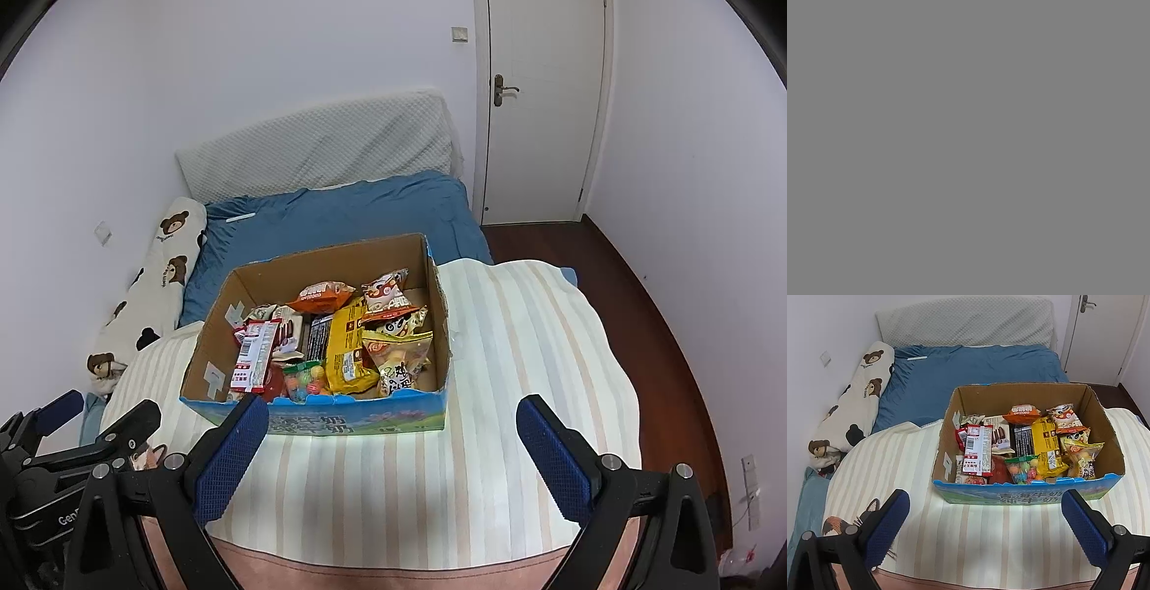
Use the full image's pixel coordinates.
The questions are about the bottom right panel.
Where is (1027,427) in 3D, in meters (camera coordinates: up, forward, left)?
(0.033, 0.392, -0.126)

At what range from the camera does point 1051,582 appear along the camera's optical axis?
0.235 metres

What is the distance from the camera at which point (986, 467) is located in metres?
0.342

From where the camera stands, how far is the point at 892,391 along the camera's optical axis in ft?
3.533

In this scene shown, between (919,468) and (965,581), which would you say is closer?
(965,581)

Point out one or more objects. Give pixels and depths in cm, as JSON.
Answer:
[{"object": "blue bed", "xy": [977, 369], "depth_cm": 118.6}, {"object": "yellow bag", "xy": [1048, 447], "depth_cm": 34.5}, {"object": "bear-print pillow", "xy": [859, 400], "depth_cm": 91.6}, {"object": "orange bag", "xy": [1021, 412], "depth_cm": 38.4}, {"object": "striped blanket", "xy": [1007, 536], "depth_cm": 29.7}, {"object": "cardboard box", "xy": [1097, 424], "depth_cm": 31.5}]

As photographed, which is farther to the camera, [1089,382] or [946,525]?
[1089,382]

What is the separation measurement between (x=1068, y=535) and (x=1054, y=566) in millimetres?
65

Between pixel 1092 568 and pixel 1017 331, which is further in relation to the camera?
pixel 1017 331

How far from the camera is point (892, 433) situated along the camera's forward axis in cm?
45.8

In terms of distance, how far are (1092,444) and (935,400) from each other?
0.863 meters

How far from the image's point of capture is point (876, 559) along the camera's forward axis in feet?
0.223

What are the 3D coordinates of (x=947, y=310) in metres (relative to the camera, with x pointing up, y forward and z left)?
(0.980, 1.130, 0.173)

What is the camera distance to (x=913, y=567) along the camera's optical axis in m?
0.276

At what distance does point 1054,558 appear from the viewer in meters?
0.262

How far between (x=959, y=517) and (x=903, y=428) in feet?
0.981

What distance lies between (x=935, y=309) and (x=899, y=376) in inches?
23.11

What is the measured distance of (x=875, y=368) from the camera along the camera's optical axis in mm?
1040
